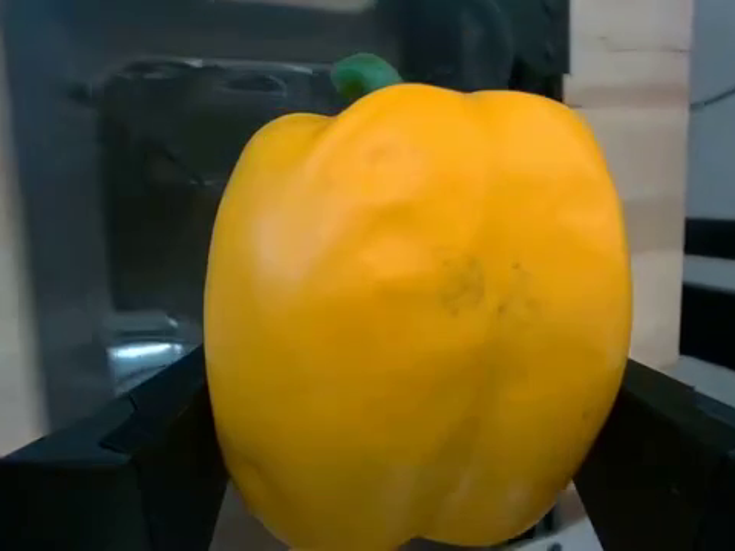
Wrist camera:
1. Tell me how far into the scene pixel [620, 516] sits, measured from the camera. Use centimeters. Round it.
Depth: 8 centimeters.
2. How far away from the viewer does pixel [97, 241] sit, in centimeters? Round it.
The camera is 19 centimeters from pixel [97, 241].
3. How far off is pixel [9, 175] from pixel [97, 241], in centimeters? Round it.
Looks like 4 centimeters.
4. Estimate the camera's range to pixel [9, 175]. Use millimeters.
Depth: 180 millimeters.
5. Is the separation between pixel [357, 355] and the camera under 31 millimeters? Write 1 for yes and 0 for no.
0
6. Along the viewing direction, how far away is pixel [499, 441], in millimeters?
It's about 77 millimeters away.
